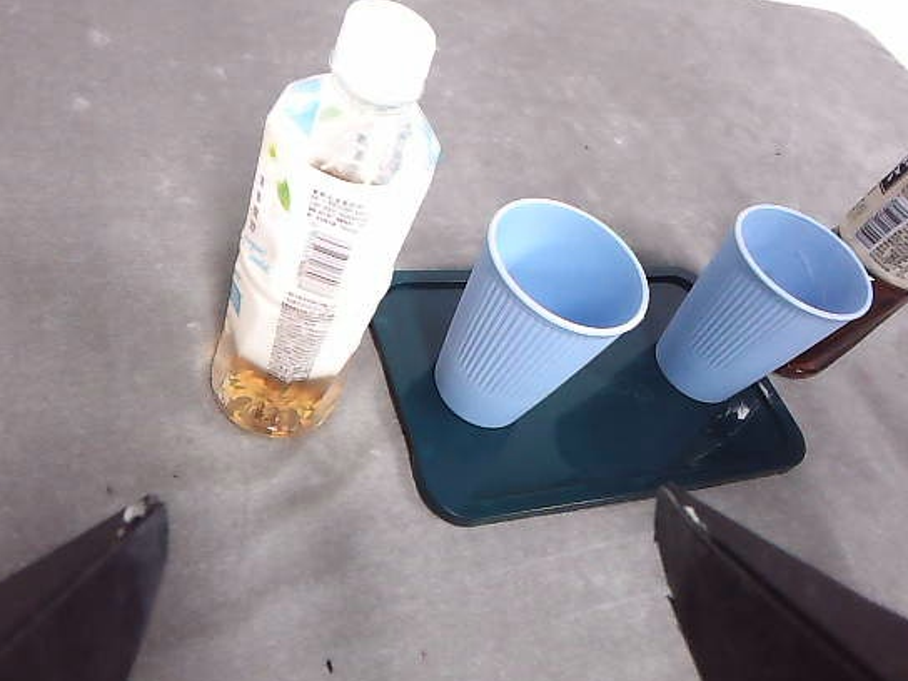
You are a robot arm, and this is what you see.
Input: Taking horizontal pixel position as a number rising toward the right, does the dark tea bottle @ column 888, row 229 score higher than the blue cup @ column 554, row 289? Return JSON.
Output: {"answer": "yes"}
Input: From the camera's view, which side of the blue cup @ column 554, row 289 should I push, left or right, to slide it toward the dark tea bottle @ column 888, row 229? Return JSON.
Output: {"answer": "left"}
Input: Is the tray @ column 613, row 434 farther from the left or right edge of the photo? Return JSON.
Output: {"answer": "left"}
